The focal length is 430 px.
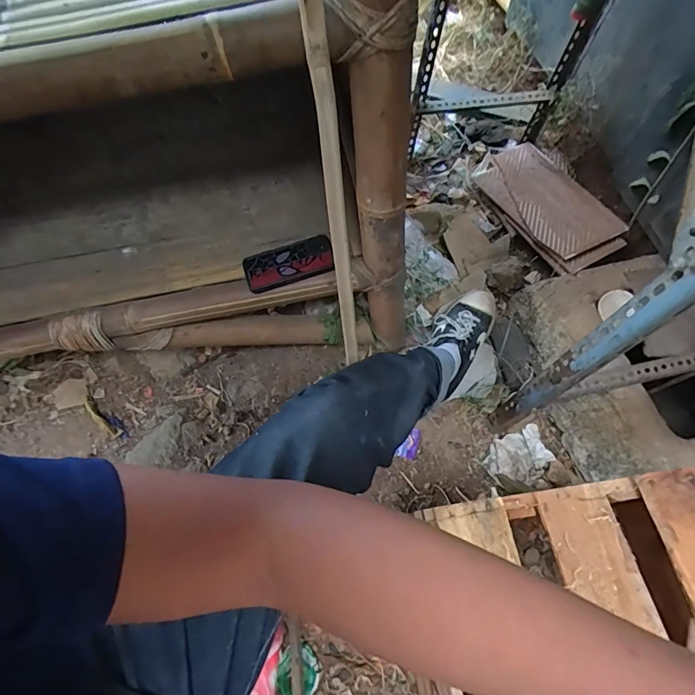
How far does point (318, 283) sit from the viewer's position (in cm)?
78.9

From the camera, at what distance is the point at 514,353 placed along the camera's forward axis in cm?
98.0

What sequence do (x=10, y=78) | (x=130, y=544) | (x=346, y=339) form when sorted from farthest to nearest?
(x=346, y=339)
(x=10, y=78)
(x=130, y=544)

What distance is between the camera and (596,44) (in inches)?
40.75

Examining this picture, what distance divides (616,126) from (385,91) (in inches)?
35.28

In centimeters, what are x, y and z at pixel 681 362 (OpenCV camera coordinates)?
(66.4, 3.1, 84.9)

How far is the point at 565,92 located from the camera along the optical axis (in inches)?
42.88

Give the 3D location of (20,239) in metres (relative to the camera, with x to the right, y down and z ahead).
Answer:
(-0.687, -0.228, 0.896)

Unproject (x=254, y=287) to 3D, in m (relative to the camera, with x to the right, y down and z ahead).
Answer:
(-0.167, -0.109, 0.771)

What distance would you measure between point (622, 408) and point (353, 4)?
2.638ft

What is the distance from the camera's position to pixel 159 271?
0.813m

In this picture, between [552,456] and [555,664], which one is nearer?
[555,664]

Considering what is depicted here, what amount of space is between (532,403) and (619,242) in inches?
23.87

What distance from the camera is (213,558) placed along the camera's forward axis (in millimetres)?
220

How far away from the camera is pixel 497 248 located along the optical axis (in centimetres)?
112.7

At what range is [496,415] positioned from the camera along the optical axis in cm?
88.8

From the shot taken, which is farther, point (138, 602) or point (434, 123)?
point (434, 123)

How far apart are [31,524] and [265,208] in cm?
76.0

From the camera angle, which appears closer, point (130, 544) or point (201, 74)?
point (130, 544)

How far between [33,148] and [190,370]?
1.831 ft

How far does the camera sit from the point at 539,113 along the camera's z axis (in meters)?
1.180

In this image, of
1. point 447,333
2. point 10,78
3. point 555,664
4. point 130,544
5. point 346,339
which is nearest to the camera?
point 555,664

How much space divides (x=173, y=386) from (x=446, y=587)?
917mm
